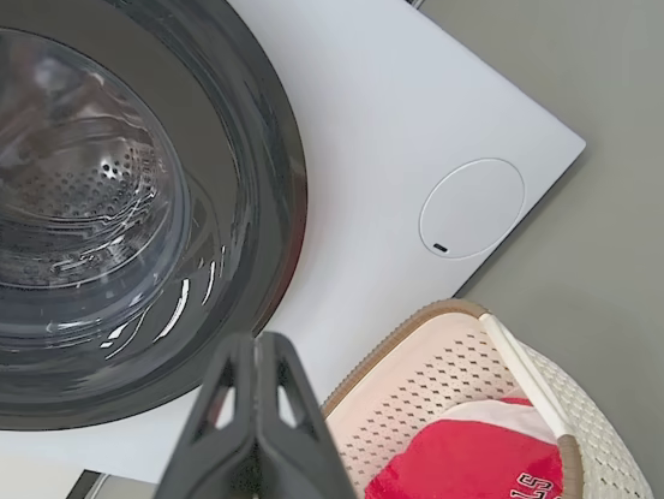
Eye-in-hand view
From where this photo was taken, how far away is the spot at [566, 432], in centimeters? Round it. 41cm.
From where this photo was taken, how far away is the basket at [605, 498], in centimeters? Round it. 40cm.
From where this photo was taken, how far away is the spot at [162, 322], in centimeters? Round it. 57cm.
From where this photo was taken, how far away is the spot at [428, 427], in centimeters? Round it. 59cm.
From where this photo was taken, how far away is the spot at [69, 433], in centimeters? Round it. 61cm.
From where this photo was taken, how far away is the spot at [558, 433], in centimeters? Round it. 41cm.
